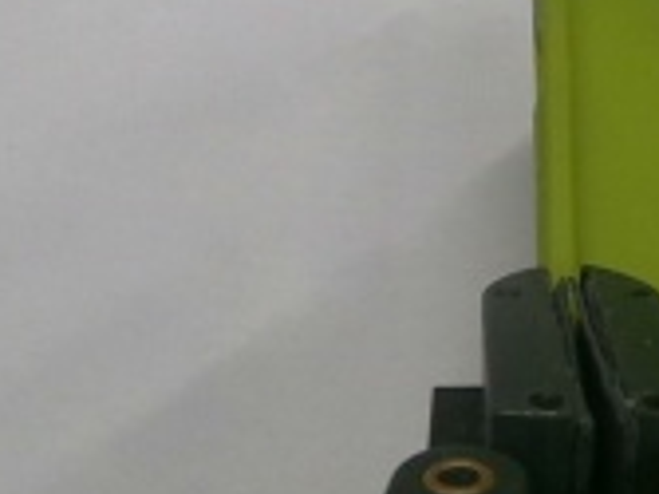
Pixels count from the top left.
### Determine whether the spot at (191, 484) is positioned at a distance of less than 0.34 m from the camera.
yep

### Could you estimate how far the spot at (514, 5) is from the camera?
0.190 m

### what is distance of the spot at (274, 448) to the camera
0.144 m

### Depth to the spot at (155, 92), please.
0.184 m

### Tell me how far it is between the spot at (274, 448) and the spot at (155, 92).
0.080 m

